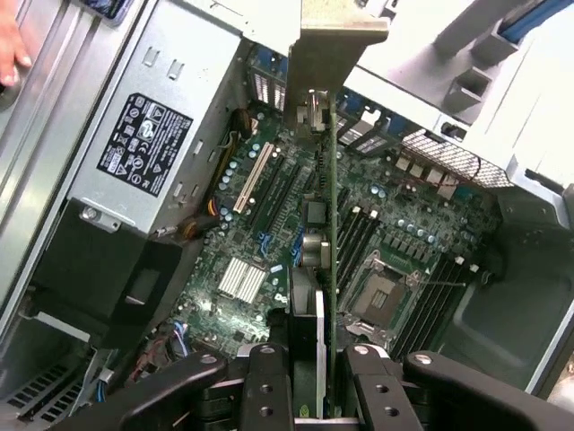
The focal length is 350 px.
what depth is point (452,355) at 39.6 cm
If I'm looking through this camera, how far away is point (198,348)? 41.7 cm
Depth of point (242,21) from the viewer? 25.7 cm
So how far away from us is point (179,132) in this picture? 26.2 cm
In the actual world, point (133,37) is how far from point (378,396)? 28.0 cm
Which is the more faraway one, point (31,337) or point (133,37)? Point (31,337)
